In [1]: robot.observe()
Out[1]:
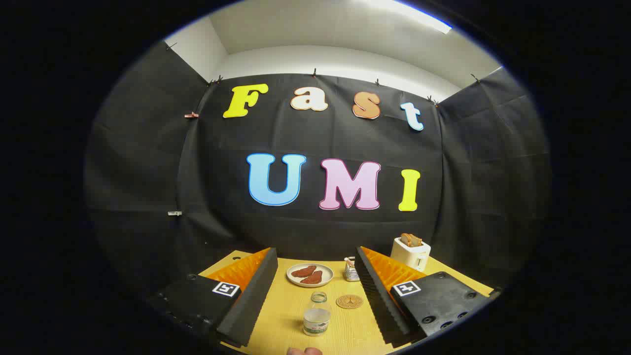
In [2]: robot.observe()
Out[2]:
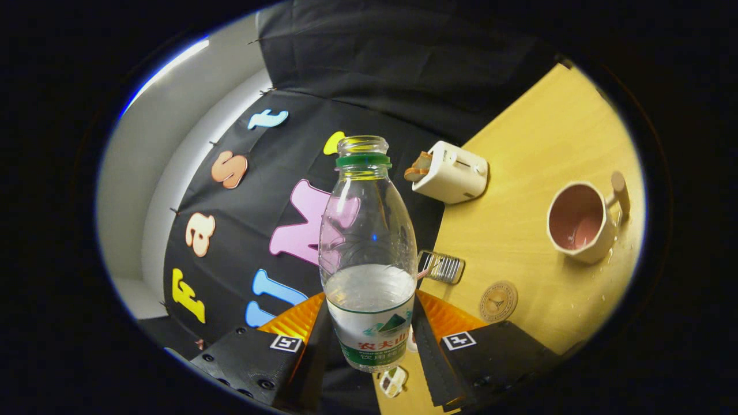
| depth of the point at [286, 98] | 93.6 cm |
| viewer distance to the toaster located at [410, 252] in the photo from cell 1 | 53.0 cm |
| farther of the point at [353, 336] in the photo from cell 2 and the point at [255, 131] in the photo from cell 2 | The point at [255, 131] in the photo from cell 2 |
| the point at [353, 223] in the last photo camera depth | 9.8 cm |
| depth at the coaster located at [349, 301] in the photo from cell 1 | 39.7 cm |
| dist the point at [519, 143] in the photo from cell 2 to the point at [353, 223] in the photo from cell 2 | 51.3 cm |
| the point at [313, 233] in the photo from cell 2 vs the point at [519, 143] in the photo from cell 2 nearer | The point at [519, 143] in the photo from cell 2 |
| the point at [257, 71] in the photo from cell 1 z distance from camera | 92.0 cm |
